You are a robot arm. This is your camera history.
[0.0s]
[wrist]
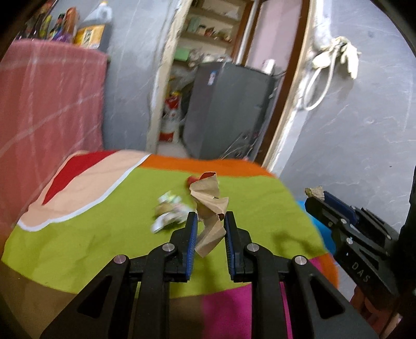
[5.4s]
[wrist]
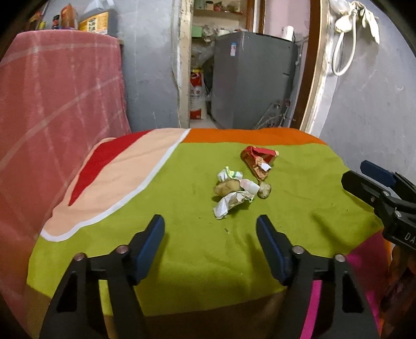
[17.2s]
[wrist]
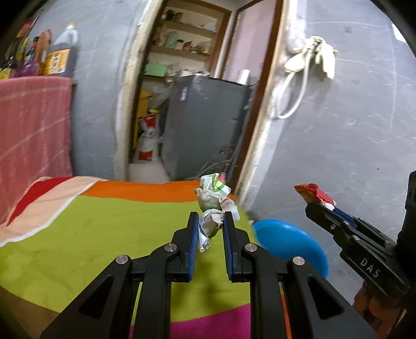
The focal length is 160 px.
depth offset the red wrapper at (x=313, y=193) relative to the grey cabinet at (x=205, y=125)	-94.6 cm
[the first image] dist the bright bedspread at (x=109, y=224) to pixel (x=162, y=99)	57.2 cm
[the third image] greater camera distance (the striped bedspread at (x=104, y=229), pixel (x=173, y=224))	pixel (x=173, y=224)
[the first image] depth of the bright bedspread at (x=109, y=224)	16.2 cm
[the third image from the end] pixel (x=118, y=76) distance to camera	45.1 cm
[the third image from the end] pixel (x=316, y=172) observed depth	75.3 cm
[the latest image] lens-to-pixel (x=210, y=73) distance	161.3 cm
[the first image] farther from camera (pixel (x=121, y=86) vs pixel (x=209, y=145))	pixel (x=209, y=145)
